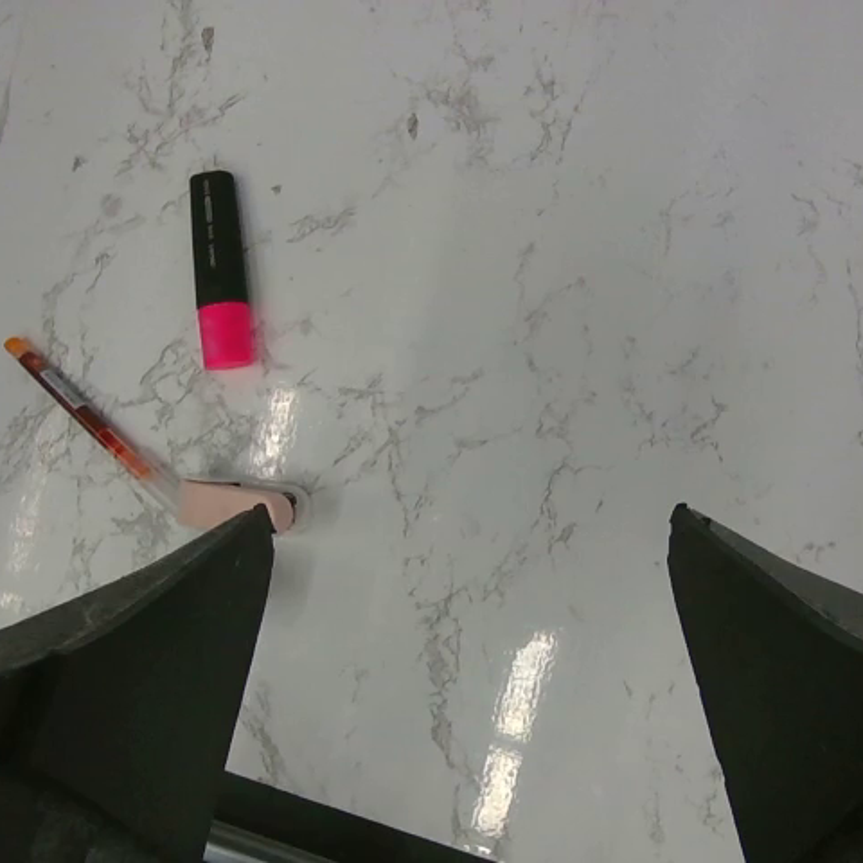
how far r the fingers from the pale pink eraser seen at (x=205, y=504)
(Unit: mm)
~233 mm

